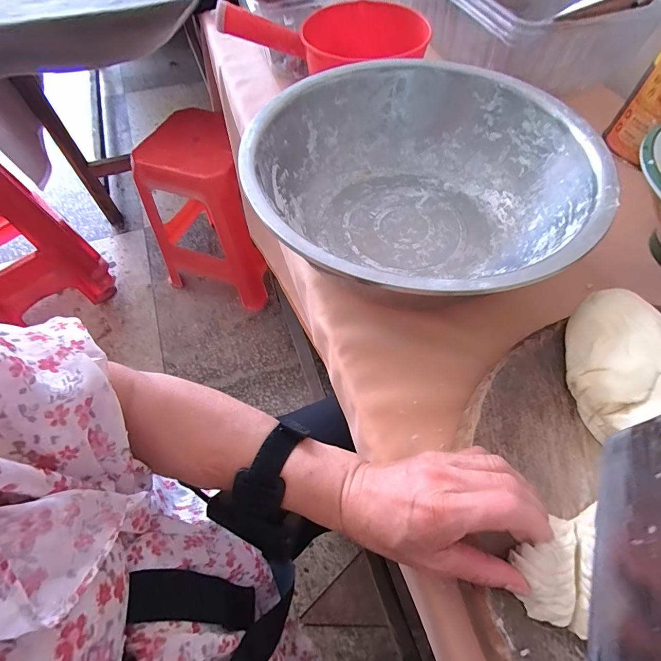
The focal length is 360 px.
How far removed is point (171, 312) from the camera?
1.210 metres

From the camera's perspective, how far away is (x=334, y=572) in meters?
0.845

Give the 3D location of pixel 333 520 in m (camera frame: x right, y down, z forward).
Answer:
(0.002, 0.130, 0.244)

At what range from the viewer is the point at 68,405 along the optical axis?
0.631ft

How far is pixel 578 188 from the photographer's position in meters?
0.348

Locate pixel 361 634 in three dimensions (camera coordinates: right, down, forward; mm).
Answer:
(69, 670, 788)

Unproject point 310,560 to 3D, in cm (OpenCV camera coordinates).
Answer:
(-4.9, 55.5, 86.2)

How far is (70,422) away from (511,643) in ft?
0.914

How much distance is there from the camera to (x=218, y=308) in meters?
1.230

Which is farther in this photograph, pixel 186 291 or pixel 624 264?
pixel 186 291

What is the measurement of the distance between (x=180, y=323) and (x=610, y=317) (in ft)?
3.830

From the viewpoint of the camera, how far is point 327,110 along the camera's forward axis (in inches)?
17.12

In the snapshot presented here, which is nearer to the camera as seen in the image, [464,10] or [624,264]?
[624,264]

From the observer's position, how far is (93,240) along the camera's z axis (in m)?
1.365

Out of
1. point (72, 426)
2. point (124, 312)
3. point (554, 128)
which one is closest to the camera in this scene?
point (72, 426)

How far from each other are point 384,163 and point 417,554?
1.499 feet

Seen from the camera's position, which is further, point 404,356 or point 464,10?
point 464,10

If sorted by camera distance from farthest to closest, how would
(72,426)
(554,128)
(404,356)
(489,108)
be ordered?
1. (489,108)
2. (554,128)
3. (404,356)
4. (72,426)

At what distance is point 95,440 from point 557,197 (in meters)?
0.462

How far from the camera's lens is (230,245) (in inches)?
42.68

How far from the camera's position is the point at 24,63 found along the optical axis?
725 millimetres

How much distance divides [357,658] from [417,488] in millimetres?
825

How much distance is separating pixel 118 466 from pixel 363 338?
22.4 cm
